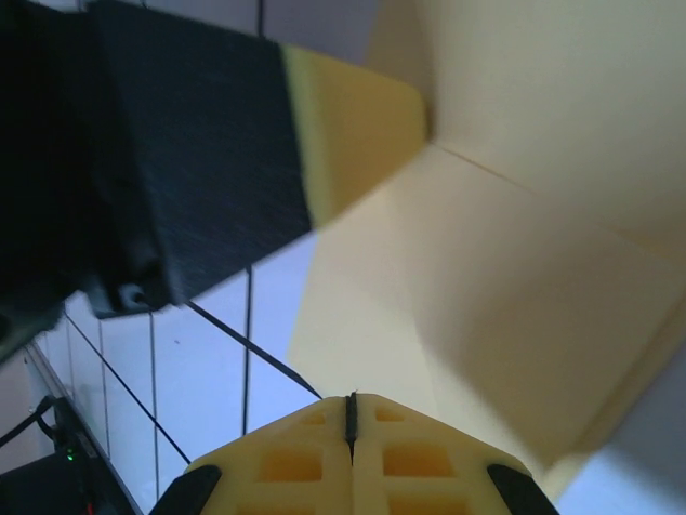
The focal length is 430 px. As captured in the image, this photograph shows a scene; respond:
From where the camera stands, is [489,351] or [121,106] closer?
[121,106]

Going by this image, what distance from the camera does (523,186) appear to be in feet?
0.31

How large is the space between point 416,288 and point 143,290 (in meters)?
0.07

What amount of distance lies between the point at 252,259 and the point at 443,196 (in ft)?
0.17

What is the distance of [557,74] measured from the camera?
8.6cm

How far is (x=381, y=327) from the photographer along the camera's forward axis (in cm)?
12.8

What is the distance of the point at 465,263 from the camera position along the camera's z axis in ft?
0.35

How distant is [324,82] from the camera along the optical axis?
3.13 inches

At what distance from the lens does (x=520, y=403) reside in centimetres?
10.0

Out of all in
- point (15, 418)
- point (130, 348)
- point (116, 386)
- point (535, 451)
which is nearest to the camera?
point (535, 451)

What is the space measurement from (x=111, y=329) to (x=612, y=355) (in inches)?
12.56

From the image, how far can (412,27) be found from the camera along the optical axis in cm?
10.7

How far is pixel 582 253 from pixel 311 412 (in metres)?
0.06

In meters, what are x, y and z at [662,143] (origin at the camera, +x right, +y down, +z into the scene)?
(0.057, -0.020, 0.076)

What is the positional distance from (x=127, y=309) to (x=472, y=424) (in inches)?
3.54

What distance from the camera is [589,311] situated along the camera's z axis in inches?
3.45

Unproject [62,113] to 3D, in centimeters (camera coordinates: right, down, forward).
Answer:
(-5.3, -2.7, 8.1)

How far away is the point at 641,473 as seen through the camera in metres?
0.09

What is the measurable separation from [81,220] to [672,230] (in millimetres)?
114

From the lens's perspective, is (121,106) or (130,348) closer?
(121,106)

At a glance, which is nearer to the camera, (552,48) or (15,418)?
(552,48)

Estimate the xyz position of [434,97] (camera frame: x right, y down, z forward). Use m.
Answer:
(0.023, -0.039, 0.106)

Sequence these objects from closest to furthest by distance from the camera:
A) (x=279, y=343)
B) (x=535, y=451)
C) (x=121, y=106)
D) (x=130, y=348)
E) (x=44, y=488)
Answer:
(x=121, y=106) < (x=535, y=451) < (x=279, y=343) < (x=130, y=348) < (x=44, y=488)
